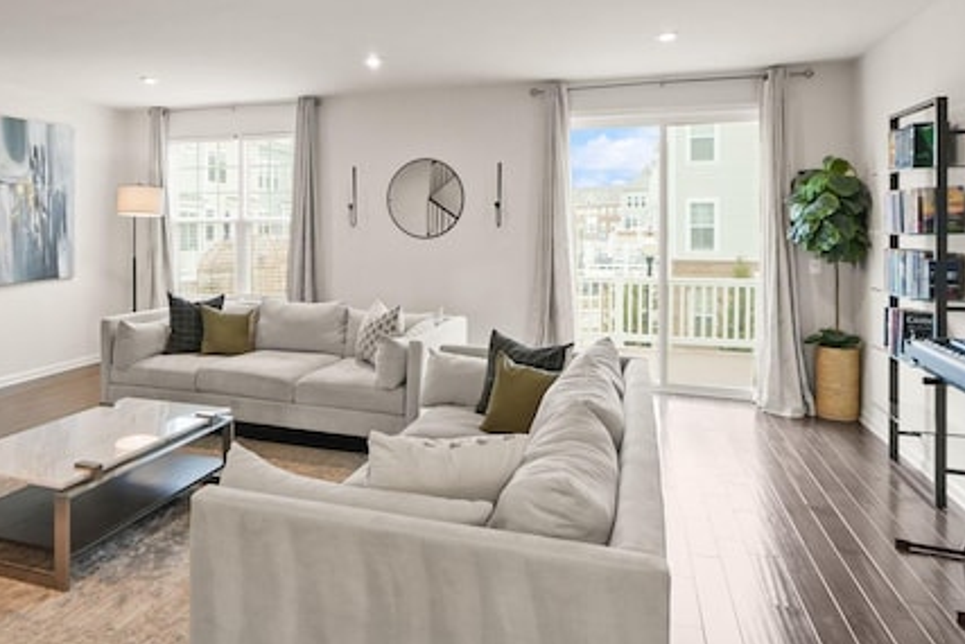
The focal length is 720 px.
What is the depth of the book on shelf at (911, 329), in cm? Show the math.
Edge pixels: (882, 332), (934, 332)
Real size ~ 27.1 cm
Size in the image = 934 - 882 = 52 px
Distance from the camera = focal length * real size / size in the image = 720 * 27.1 / 52 = 375.2 cm
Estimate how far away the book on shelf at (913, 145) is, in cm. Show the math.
Edge pixels: (912, 123), (912, 168)
Real size ~ 23.1 cm
Size in the image = 168 - 123 = 45 px
Distance from the camera = focal length * real size / size in the image = 720 * 23.1 / 45 = 369.6 cm
